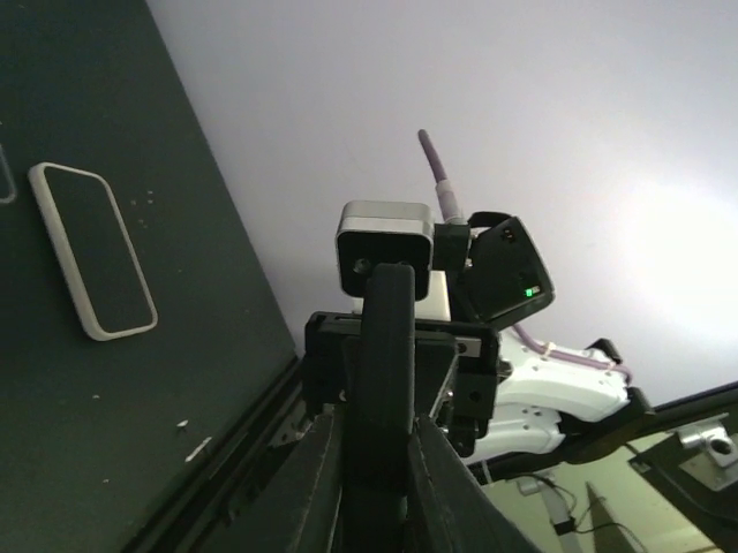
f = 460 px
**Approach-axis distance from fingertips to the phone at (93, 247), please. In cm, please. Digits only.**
28.6

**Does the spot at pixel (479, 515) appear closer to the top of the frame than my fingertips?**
no

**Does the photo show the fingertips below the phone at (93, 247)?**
yes

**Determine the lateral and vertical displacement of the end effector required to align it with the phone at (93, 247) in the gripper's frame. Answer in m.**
left by 0.242 and down by 0.070

